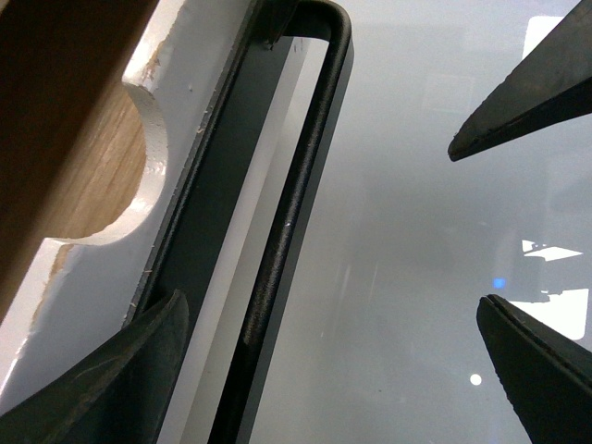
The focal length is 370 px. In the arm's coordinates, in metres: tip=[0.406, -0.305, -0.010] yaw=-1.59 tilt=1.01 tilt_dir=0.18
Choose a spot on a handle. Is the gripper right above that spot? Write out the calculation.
Handle: at (288, 213)
Spot straight below the gripper: (376, 365)
Offset right in the image ≈ -0.007 m
Offset up in the image ≈ 0.022 m
Image right, in the arm's axes = (cos(yaw), sin(yaw)) = (cos(-1.59), sin(-1.59)) = (-0.019, -1.000)
Image up, in the arm's axes = (-sin(yaw), cos(yaw)) = (1.000, -0.019)
Move = offset right · image right + offset up · image up = -0.007 · (-0.019, -1.000) + 0.022 · (1.000, -0.019) = (0.022, 0.007) m
Goal = tip + move = (0.406, -0.305) + (0.022, 0.007) = (0.428, -0.298) m
Length of the move = √(0.022² + 0.007²) = 0.023 m
Lined up (within 0.02 m)? 0.023 ≥ 0.02, so no
